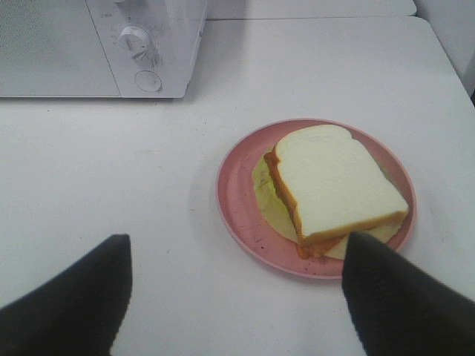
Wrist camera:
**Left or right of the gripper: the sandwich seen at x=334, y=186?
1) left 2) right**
2)

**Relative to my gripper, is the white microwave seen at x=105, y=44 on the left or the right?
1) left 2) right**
1)

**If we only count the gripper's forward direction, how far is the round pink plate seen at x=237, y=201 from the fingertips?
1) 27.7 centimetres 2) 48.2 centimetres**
1)

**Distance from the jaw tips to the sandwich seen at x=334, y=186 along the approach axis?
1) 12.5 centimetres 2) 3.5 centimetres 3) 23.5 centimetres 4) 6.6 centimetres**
3)

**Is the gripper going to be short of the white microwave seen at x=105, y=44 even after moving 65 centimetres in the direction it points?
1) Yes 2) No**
2)

